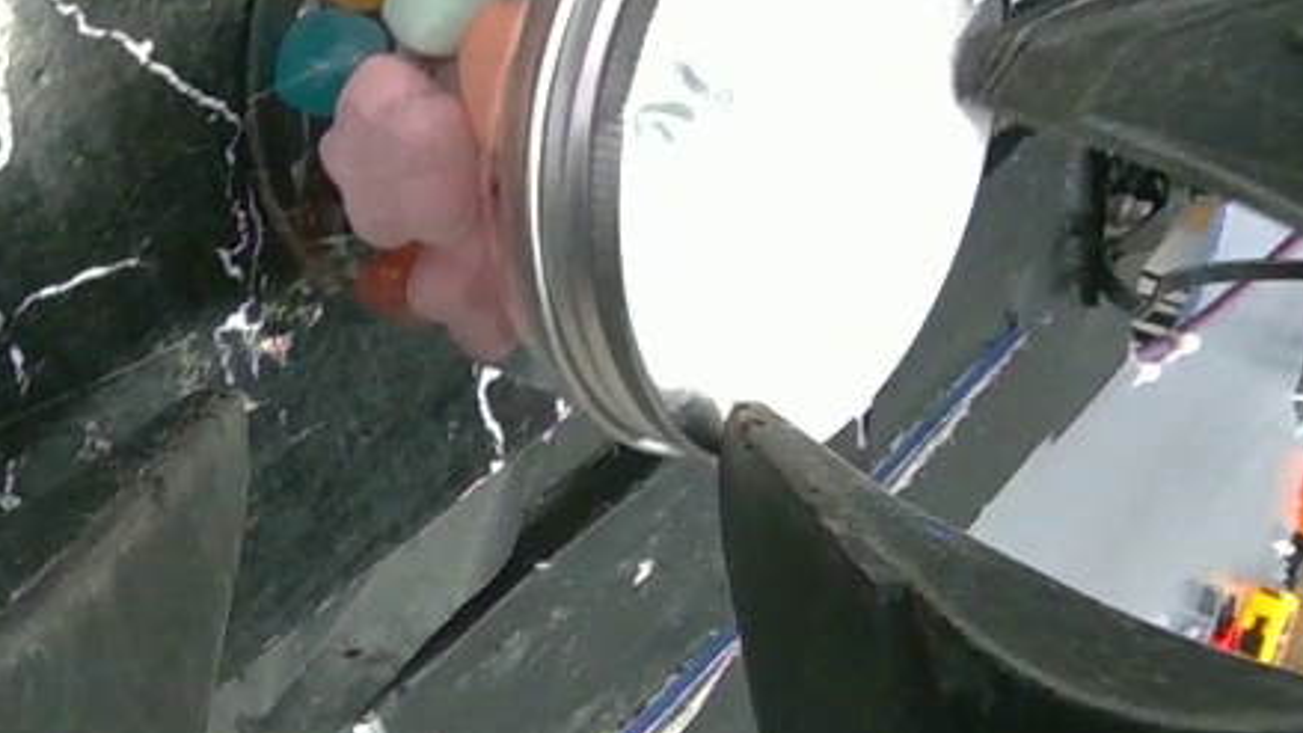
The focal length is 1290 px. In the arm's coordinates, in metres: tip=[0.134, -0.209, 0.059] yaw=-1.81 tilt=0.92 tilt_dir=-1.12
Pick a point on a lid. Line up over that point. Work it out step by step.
Lid: pixel (752, 137)
Spot straight below the gripper: (237, 313)
Error right in the image ≈ 0.022 m
Error up in the image ≈ 0.033 m
Image right, in the arm's axes = (cos(yaw), sin(yaw)) = (cos(-1.81), sin(-1.81)) = (-0.237, -0.972)
Image up, in the arm's axes = (-sin(yaw), cos(yaw)) = (0.972, -0.237)
Move = error right × image right + error up × image up = 0.022 × (-0.237, -0.972) + 0.033 × (0.972, -0.237) = (0.027, -0.029) m
Target = tip + move = (0.134, -0.209) + (0.027, -0.029) = (0.161, -0.238) m
Distance to move = √(0.027² + (-0.029)²) = 0.040 m
Lined up already (within 0.02 m)? 0.040 ≥ 0.02, so no
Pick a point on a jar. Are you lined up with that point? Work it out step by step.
Jar: pixel (618, 137)
Spot straight below the gripper: (237, 313)
Error right in the image ≈ 0.001 m
Error up in the image ≈ 0.037 m
Image right, in the arm's axes = (cos(yaw), sin(yaw)) = (cos(-1.81), sin(-1.81)) = (-0.237, -0.972)
Image up, in the arm's axes = (-sin(yaw), cos(yaw)) = (0.972, -0.237)
Move = error right × image right + error up × image up = 0.001 × (-0.237, -0.972) + 0.037 × (0.972, -0.237) = (0.036, -0.010) m
Target = tip + move = (0.134, -0.209) + (0.036, -0.010) = (0.170, -0.219) m
Distance to move = √(0.036² + (-0.010)²) = 0.037 m
Lined up (within 0.02 m)? 0.037 ≥ 0.02, so no
